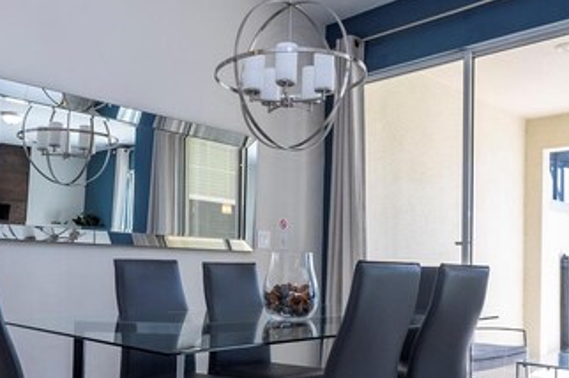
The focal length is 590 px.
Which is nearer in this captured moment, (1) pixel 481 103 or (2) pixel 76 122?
(2) pixel 76 122

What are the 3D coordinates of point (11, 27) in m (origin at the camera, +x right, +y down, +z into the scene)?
(-1.31, -0.77, 2.83)

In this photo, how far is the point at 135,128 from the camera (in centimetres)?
328

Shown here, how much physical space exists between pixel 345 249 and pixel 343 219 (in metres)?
0.21

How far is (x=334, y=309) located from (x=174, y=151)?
1.35 m

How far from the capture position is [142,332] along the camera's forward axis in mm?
1865

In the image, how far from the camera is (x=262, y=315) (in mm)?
2570

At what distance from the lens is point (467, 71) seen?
393 cm

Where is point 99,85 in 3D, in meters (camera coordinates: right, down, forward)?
(-0.99, -0.55, 3.17)

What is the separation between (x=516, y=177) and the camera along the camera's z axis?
13.2 ft

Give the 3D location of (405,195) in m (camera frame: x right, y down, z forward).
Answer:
(0.84, 0.06, 4.27)

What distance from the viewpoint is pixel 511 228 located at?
13.0 ft

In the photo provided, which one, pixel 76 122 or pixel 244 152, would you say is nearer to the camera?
pixel 76 122

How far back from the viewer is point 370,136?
4447mm

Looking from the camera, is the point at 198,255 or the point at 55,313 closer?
the point at 55,313

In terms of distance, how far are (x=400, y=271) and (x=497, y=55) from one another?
2581 millimetres

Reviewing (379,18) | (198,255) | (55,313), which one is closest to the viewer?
(55,313)

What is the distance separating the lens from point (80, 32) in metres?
3.12

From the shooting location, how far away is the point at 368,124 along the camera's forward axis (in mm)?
4456

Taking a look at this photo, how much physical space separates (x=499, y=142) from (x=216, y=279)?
2290 millimetres

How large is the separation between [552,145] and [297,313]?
2.41 meters

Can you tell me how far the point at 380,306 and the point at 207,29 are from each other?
2.61 m

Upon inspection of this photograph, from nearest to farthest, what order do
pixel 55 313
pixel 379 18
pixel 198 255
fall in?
pixel 55 313 → pixel 198 255 → pixel 379 18
